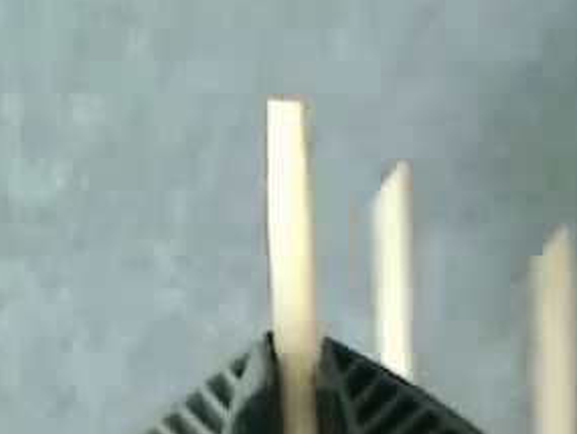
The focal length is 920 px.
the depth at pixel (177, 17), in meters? Around 0.217 meters.
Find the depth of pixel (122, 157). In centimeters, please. Depth: 22.2 centimeters.
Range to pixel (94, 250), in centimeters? Close to 22.5 centimeters.
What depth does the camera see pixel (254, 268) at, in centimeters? 22.0 centimeters.
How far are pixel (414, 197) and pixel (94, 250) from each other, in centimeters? Best guess: 7.7 centimeters.
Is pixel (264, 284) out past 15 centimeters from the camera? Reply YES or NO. YES
